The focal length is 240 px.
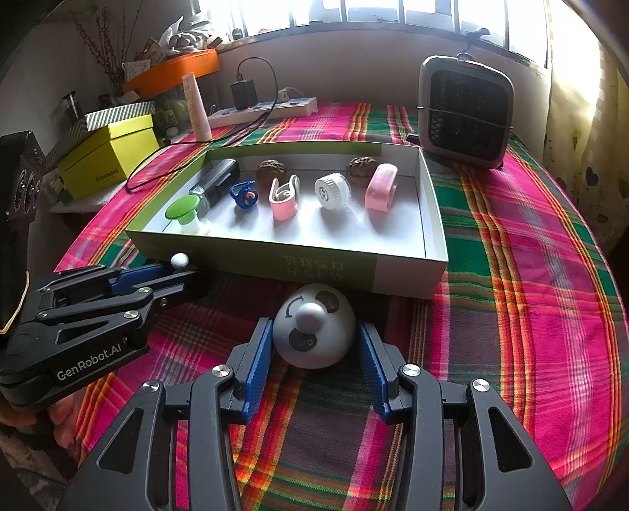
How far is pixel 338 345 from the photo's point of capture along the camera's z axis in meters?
0.111

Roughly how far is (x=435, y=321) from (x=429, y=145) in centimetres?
22.2

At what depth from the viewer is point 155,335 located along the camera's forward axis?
13.9cm

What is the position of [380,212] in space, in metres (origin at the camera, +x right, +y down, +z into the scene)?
(0.056, -0.042, 0.190)

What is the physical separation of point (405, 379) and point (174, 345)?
13.7cm

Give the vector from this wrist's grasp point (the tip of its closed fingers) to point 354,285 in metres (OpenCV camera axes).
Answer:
(0.023, -0.024, 0.009)

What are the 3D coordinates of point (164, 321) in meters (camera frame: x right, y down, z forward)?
(-0.106, 0.041, 0.145)

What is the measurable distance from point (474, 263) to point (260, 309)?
0.152 metres

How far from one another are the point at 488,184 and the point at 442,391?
0.251 meters

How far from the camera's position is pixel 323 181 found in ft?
0.590

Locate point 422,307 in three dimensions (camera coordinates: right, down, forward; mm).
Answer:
(66, 27, 133)

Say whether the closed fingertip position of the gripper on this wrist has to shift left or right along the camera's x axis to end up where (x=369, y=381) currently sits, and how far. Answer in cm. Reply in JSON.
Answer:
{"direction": "right", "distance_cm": 2.2}

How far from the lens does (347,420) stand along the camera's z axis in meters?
0.099

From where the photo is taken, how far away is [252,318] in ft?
0.466

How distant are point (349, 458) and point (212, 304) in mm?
126

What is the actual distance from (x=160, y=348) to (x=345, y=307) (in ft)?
0.406

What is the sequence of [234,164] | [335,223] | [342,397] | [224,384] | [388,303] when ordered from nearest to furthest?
[224,384]
[342,397]
[388,303]
[335,223]
[234,164]

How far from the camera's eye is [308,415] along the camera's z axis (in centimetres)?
10.2

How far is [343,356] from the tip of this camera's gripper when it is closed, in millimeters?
22

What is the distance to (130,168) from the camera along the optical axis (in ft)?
1.211

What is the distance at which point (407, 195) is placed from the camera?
20.0cm

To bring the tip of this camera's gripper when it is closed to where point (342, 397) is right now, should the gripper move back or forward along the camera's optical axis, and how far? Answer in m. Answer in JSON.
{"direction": "back", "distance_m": 0.022}

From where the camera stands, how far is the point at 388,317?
0.434 feet

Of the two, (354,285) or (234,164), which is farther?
(234,164)

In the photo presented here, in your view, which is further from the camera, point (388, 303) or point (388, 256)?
point (388, 303)

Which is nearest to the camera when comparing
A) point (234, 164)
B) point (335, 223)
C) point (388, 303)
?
point (388, 303)
